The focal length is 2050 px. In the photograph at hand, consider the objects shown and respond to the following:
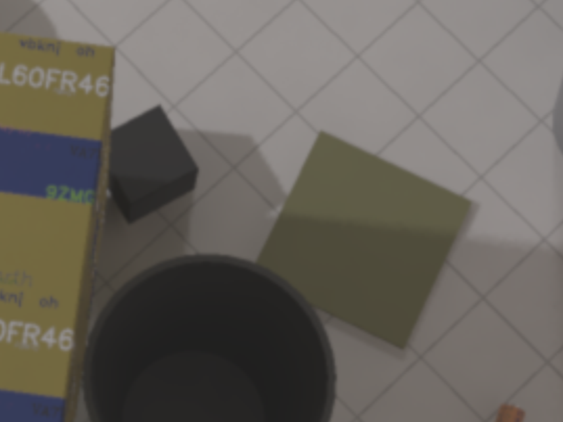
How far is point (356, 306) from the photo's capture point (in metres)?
0.85

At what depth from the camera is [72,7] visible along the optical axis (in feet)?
2.88

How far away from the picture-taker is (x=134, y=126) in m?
0.83

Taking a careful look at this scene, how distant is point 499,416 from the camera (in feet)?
2.76

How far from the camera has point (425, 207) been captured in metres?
0.87

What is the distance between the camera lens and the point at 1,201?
0.66 m

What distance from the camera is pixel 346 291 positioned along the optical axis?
0.85 m

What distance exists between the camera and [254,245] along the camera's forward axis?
85.7 cm

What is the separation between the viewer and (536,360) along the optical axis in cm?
85.6
